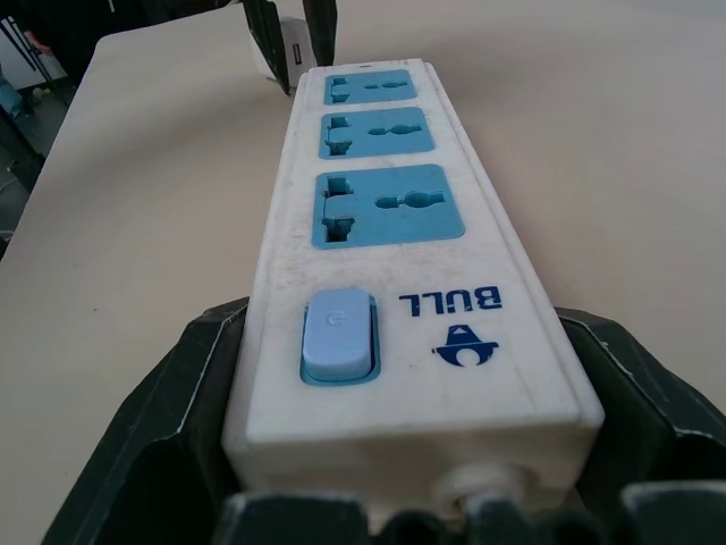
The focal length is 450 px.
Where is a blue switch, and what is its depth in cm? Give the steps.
Location: (336, 332)
Edge pixels: (303, 336), (370, 334)
Apparent size = sqrt((370 - 303)^2 + (336 - 334)^2) = 67 px
True size ≈ 1.0 cm
Distance from the camera = focal length * true size / apparent size = 450 * 1.0 / 67 = 6.7 cm
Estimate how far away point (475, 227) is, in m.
0.093
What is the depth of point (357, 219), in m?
0.099
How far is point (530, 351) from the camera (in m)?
0.067
